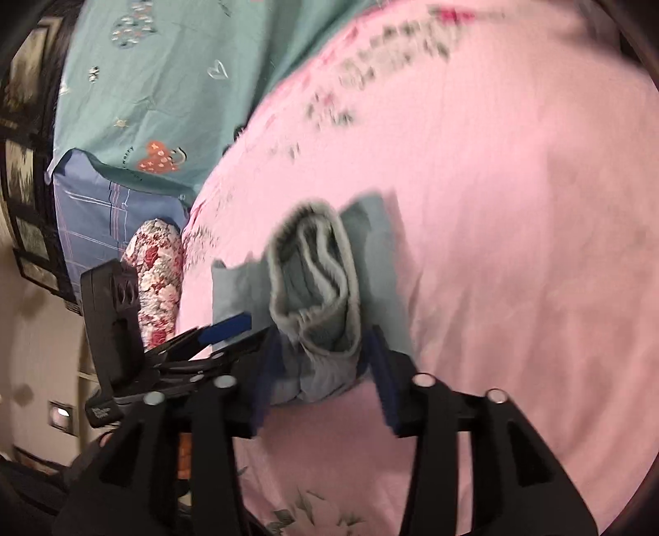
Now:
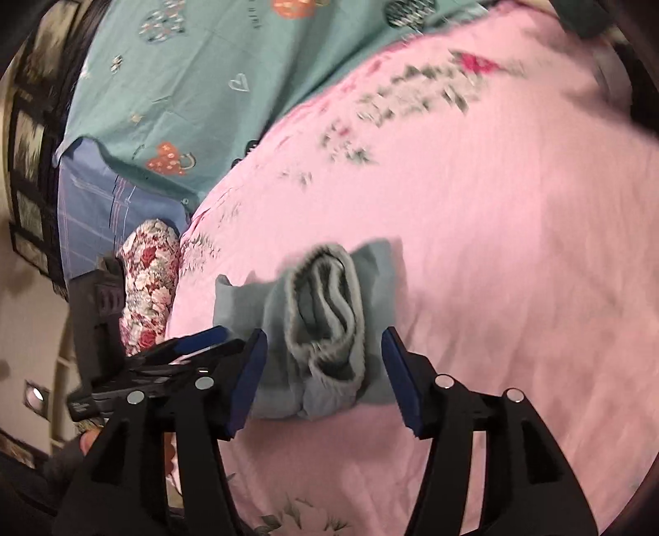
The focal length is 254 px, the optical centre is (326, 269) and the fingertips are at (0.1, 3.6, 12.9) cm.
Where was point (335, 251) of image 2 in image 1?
[319, 208]
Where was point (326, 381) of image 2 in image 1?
[319, 355]
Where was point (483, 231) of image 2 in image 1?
[483, 172]
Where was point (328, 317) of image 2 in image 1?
[318, 282]
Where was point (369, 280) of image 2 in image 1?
[361, 237]
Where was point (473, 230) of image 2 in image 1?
[472, 172]
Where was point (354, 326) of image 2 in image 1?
[347, 289]
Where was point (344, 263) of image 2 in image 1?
[331, 221]
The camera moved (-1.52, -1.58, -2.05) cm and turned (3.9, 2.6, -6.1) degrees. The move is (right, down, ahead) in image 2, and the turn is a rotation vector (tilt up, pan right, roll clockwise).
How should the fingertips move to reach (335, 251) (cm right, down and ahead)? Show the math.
In image 1: (319, 208)
Lens distortion: small
With the camera's turn undone = (319, 208) rotated by (-3.9, -2.6, 6.1) degrees = (313, 225)
Parallax in y = 225 − 251 = -26 px
Pixels from centre = 225 − 269 = -44 px
Depth = (focal length × move down − pixels from centre × move ahead) ÷ parallax = (254 × (-1.58) − (-44) × (-2.05)) ÷ (-26) = (-401.32 − 90.2) ÷ (-26) = -491.52 ÷ (-26) = 18.9 cm
Right of the camera = (x − centre x) × depth ÷ focal length = (335 − 326) × 18.9 ÷ 254 = 0.7 cm
Down from the camera = (y − centre y) × depth ÷ focal length = (251 − 269) × 18.9 ÷ 254 = -1.3 cm
From the fingertips = (right, down, depth) − fingertips = (0.7, -1.3, 18.9) − (0.1, 3.6, 12.9) = (0.6, -4.9, 6.0) cm
Would closing now pinch that exact spot? no
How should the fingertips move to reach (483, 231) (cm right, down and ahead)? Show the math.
In image 1: (483, 172)
Lens distortion: too large to triangulate
Estimated depth ≈ 16.4 cm
Right of the camera ≈ 11.9 cm
Down from the camera ≈ -2.8 cm
From the fingertips = (right, down, depth) − fingertips = (11.9, -2.8, 16.4) − (0.1, 3.6, 12.9) = (11.8, -6.4, 3.5) cm
Would closing now pinch that exact spot? no
